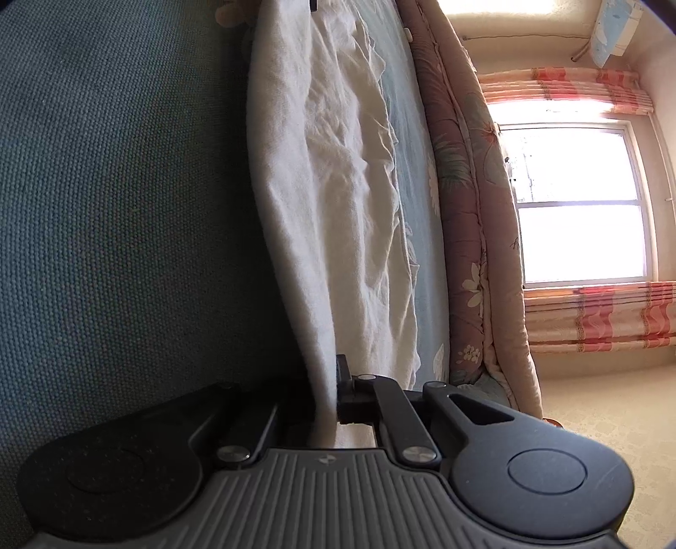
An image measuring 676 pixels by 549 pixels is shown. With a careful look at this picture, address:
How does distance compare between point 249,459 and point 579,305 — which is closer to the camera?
point 249,459

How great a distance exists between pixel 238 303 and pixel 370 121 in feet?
0.69

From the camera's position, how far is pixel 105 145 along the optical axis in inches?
2.54

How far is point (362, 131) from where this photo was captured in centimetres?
23.6

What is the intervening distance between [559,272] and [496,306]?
6.152 feet

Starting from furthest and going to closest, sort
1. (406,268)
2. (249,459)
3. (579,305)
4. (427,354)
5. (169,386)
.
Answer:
(579,305) > (427,354) > (406,268) > (169,386) > (249,459)

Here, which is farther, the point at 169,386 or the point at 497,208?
the point at 497,208

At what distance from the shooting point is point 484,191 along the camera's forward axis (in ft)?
2.53

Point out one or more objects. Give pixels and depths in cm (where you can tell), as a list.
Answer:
- garment (338, 190): 17.6 cm
- quilt (464, 190): 77.9 cm
- bright window (579, 202)

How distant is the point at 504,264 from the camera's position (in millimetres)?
765

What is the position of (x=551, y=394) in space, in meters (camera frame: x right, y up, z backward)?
(1.590, -0.742, -1.725)

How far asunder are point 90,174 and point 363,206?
174 mm

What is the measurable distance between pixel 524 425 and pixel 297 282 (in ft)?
0.26

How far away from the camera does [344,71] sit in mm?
199

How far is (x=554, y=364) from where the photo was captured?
1958 millimetres

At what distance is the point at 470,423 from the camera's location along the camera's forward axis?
0.07 metres

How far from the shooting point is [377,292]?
0.703 feet

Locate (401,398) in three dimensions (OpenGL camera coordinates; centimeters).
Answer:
(2.1, -3.1, -8.6)
